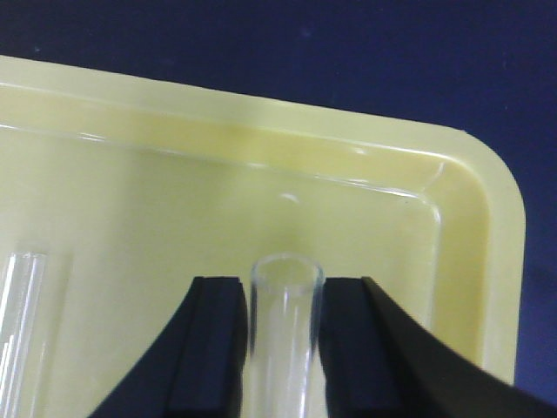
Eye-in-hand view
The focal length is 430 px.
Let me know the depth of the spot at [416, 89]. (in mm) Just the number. 210
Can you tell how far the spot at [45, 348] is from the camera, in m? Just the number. 0.192
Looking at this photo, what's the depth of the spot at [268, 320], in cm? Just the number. 11.3
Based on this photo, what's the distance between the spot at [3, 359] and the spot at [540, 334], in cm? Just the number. 23.6
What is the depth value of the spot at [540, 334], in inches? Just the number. 7.5
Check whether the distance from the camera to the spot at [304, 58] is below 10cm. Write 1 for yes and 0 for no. 0
